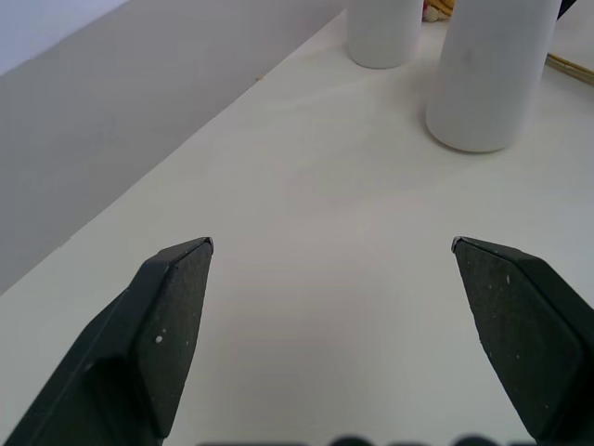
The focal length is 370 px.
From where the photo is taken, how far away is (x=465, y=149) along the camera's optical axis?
0.284 metres

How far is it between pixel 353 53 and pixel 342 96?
5.8cm

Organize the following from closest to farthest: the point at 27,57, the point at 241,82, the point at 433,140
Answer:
the point at 433,140, the point at 241,82, the point at 27,57

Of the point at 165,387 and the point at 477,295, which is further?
the point at 477,295

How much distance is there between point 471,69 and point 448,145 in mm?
65

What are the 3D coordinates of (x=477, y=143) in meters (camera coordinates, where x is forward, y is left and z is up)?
(0.279, -0.138, 0.063)

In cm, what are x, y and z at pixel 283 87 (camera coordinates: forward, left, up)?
(38.4, 1.5, 14.5)

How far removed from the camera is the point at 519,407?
0.073 meters

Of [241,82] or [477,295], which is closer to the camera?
[477,295]

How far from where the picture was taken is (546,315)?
65 millimetres

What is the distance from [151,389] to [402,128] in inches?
12.00

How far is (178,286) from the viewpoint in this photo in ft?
0.246

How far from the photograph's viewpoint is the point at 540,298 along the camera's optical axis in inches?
2.64

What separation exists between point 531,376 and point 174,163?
0.327 meters

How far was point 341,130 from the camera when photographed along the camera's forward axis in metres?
0.332

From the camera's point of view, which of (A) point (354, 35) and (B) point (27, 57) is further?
(B) point (27, 57)

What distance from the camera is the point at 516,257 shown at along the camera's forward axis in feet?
0.253

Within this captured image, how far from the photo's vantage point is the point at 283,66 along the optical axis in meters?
0.407

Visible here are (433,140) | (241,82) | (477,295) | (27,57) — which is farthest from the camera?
(27,57)

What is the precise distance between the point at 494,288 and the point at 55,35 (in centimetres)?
70.6

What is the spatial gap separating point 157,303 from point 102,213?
290 mm

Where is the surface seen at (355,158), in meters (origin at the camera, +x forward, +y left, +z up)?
(0.309, -0.048, 0.056)

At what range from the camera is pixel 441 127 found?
282 millimetres
